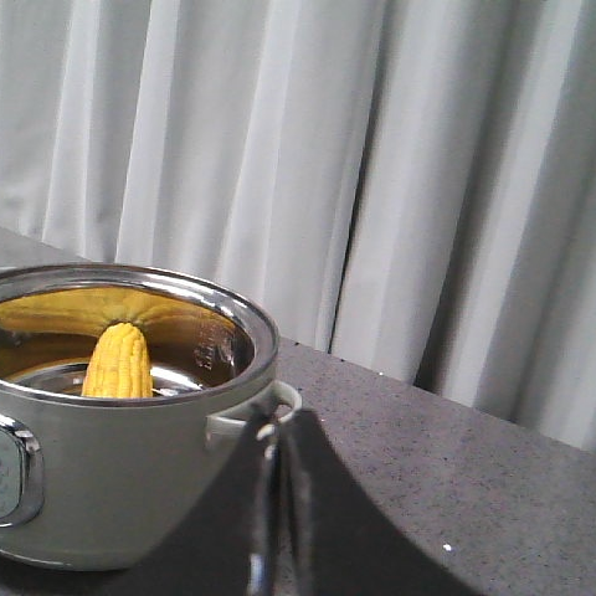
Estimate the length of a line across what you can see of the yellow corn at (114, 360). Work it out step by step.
Physical size ≈ 4.4 cm
Edge pixels: (90, 360), (149, 360)
Size in pixels = 149 - 90 = 59 px
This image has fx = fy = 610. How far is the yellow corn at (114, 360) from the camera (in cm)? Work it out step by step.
Depth = focal length · physical size / size in pixels = 610 · 4.4 / 59 = 45.5 cm
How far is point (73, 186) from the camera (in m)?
0.95
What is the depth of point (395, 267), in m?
0.71
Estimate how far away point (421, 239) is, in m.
0.69
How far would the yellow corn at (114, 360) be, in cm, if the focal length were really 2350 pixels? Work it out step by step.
Depth = focal length · physical size / size in pixels = 2350 · 4.4 / 59 = 175.3 cm
